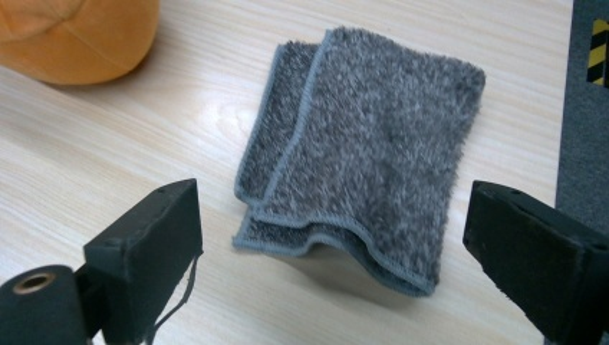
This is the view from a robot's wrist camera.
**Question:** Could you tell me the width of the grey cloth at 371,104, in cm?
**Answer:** 12.4

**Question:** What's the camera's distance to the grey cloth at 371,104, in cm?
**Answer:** 17.9

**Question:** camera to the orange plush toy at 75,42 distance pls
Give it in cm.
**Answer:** 17.4

